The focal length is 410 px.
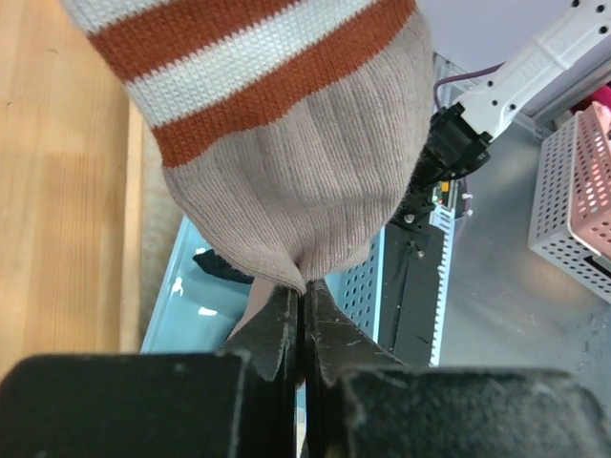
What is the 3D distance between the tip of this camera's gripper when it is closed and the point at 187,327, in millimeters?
307

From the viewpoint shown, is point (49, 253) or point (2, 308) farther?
point (49, 253)

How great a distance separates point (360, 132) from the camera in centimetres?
10.5

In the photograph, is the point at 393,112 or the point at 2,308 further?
the point at 2,308

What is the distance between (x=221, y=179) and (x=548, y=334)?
653 millimetres

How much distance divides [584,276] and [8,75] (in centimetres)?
83.8

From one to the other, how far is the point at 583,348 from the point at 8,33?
88.3cm

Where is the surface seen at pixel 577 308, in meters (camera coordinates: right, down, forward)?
(0.432, 0.127, 0.654)

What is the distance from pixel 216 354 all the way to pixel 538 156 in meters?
0.887

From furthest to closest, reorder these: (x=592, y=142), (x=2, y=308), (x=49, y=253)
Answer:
(x=592, y=142)
(x=49, y=253)
(x=2, y=308)

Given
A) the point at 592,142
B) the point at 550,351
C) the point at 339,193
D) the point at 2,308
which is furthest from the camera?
the point at 592,142

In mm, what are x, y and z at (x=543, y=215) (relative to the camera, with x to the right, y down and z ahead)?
(387, -23, 669)

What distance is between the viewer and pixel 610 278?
2.081 feet

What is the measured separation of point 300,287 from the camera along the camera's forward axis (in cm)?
12.1

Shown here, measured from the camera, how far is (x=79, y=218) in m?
0.418

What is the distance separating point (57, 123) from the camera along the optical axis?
448 millimetres

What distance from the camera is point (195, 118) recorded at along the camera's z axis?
97 millimetres

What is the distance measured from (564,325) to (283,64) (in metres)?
0.695

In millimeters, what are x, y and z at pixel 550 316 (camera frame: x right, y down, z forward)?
(372, 133, 625)

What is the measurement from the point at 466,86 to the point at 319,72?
0.787m

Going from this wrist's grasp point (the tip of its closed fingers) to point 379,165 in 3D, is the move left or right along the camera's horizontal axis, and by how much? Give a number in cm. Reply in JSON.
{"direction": "right", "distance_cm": 2.1}

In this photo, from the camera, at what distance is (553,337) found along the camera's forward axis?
2.003 feet

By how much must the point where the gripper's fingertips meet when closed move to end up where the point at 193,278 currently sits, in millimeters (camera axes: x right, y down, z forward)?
(-120, 33, 293)

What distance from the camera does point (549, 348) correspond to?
0.598m

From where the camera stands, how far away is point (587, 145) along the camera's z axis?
66.1 centimetres

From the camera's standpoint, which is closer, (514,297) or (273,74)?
(273,74)

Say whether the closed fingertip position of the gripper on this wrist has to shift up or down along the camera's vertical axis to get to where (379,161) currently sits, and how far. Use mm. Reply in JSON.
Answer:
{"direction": "up", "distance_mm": 37}
